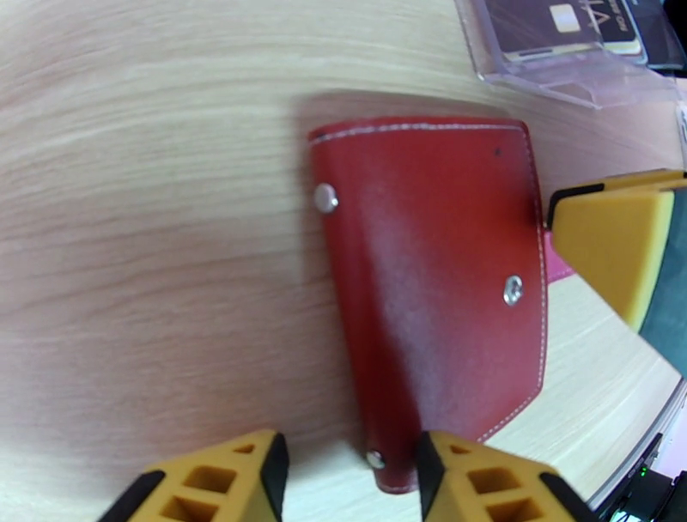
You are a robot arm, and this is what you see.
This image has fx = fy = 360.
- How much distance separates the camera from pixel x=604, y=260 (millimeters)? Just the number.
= 75
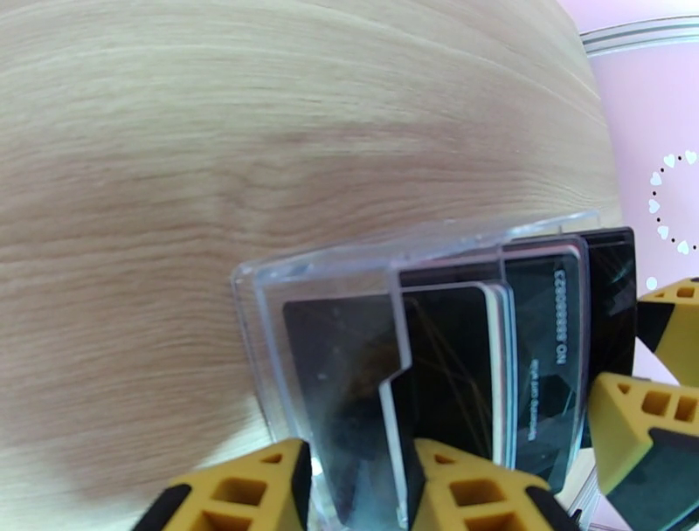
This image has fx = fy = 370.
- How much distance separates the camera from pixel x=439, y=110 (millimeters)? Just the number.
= 152
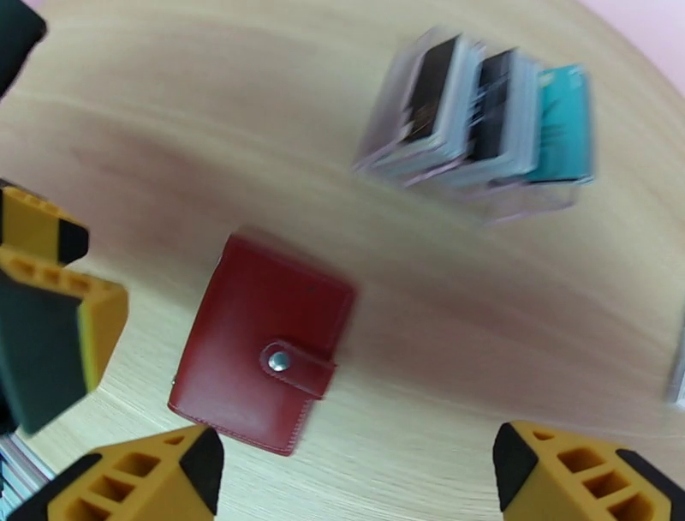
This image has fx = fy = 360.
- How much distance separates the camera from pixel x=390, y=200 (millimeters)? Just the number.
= 214
